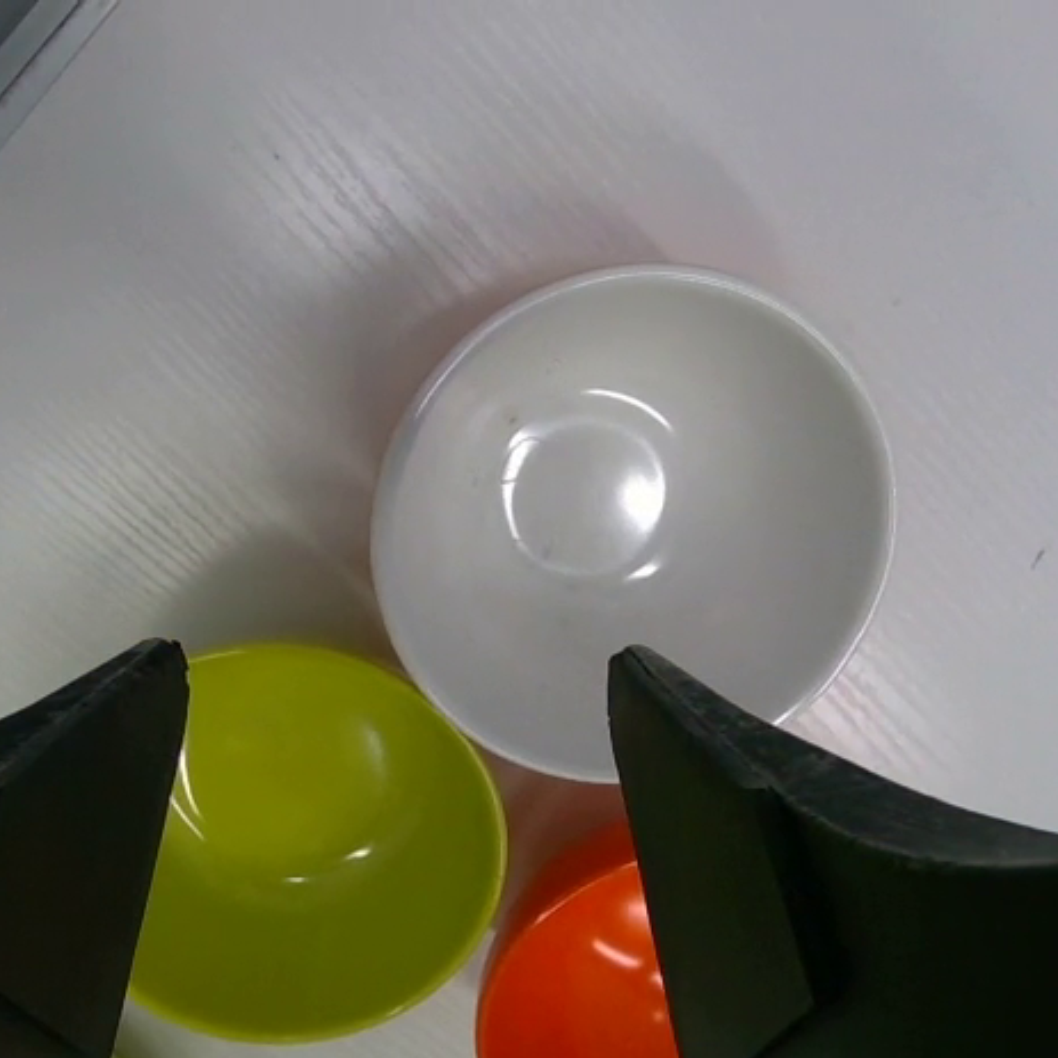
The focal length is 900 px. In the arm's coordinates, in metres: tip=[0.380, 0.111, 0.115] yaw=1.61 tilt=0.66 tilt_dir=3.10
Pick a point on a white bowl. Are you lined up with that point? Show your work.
White bowl: at (643, 458)
Going straight down, the gripper lands at: (393, 587)
Gap right in the picture ≈ 0.068 m
Gap up in the picture ≈ 0.021 m
Picture right, in the arm's axes = (cos(yaw), sin(yaw)) = (cos(1.61), sin(1.61)) = (-0.039, 0.999)
Picture up, in the arm's axes = (-sin(yaw), cos(yaw)) = (-0.999, -0.039)
Move = gap right · picture right + gap up · picture up = 0.068 · (-0.039, 0.999) + 0.021 · (-0.999, -0.039) = (-0.024, 0.067) m
Target = tip + move = (0.380, 0.111) + (-0.024, 0.067) = (0.356, 0.178) m
Length of the move = √((-0.024)² + 0.067²) = 0.071 m
Lined up (within 0.02 m)? 0.071 ≥ 0.02, so no
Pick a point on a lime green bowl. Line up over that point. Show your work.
Lime green bowl: at (327, 878)
Going straight down, the gripper lands at: (393, 587)
Gap right in the picture ≈ -0.021 m
Gap up in the picture ≈ -0.103 m
Picture right, in the arm's axes = (cos(yaw), sin(yaw)) = (cos(1.61), sin(1.61)) = (-0.039, 0.999)
Picture up, in the arm's axes = (-sin(yaw), cos(yaw)) = (-0.999, -0.039)
Move = gap right · picture right + gap up · picture up = -0.021 · (-0.039, 0.999) + (-0.103) · (-0.999, -0.039) = (0.104, -0.017) m
Target = tip + move = (0.380, 0.111) + (0.104, -0.017) = (0.484, 0.094) m
Length of the move = √(0.104² + (-0.017)²) = 0.105 m
Lined up before the move (within 0.02 m)? 0.105 ≥ 0.02, so no
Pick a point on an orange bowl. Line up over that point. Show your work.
Orange bowl: at (572, 1004)
Going straight down, the gripper lands at: (393, 587)
Gap right in the picture ≈ 0.052 m
Gap up in the picture ≈ -0.144 m
Picture right, in the arm's axes = (cos(yaw), sin(yaw)) = (cos(1.61), sin(1.61)) = (-0.039, 0.999)
Picture up, in the arm's axes = (-sin(yaw), cos(yaw)) = (-0.999, -0.039)
Move = gap right · picture right + gap up · picture up = 0.052 · (-0.039, 0.999) + (-0.144) · (-0.999, -0.039) = (0.142, 0.058) m
Target = tip + move = (0.380, 0.111) + (0.142, 0.058) = (0.522, 0.169) m
Length of the move = √(0.142² + 0.058²) = 0.153 m
Lined up before the move (within 0.02 m)? 0.153 ≥ 0.02, so no
